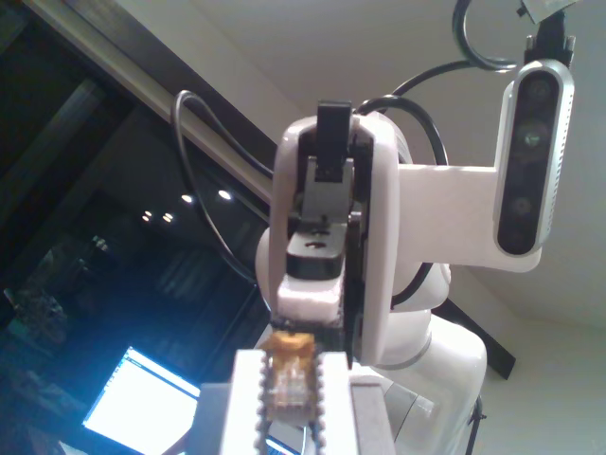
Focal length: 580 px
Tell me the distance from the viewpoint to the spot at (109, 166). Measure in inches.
97.0in
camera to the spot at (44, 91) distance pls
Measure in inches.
92.6in
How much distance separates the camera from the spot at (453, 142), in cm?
230.8cm
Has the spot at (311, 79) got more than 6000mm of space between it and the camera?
no
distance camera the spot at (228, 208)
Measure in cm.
287.7cm
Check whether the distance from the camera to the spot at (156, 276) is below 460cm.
yes
